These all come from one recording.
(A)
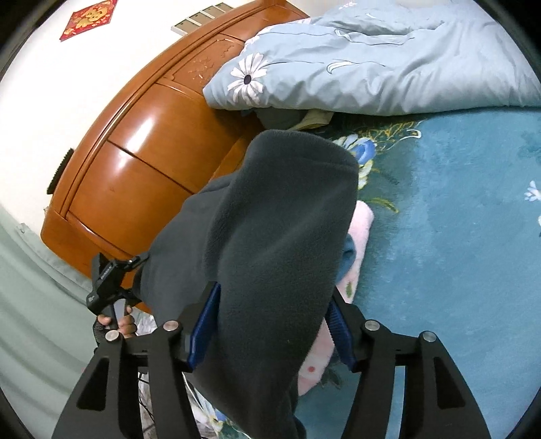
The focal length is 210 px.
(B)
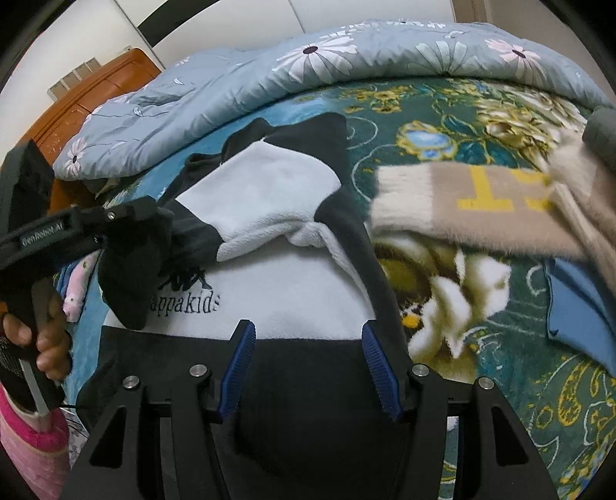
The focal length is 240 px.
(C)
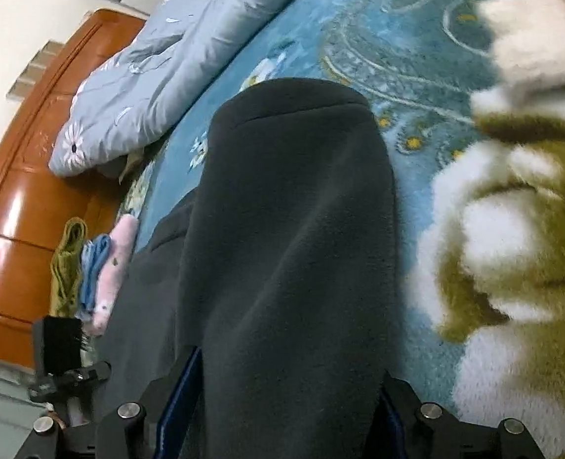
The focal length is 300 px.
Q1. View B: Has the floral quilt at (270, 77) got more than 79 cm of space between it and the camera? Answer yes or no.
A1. No.

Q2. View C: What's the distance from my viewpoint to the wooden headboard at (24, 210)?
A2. Maybe 76.7 cm.

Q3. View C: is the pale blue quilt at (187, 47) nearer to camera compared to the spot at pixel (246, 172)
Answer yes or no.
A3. No.

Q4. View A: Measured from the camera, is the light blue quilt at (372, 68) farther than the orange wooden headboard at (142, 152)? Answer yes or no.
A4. No.

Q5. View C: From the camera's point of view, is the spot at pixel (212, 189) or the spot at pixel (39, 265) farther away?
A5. Probably the spot at pixel (39, 265).

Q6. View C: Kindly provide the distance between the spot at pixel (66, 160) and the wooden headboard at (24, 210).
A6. Around 25.8 cm.

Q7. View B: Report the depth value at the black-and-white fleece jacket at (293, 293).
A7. I'd say 17.7 cm.

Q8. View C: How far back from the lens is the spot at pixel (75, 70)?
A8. Close to 97.5 cm.

